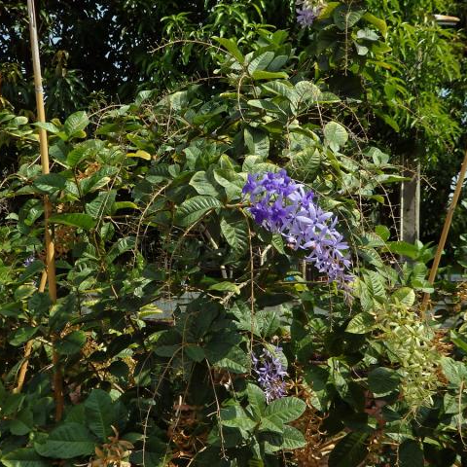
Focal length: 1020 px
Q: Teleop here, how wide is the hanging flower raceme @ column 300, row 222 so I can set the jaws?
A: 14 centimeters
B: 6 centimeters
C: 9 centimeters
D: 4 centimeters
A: C: 9 centimeters
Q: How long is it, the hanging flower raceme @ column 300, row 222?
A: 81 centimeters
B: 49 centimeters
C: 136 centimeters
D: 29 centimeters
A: D: 29 centimeters
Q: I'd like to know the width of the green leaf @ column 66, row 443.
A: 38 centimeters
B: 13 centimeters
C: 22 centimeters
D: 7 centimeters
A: D: 7 centimeters
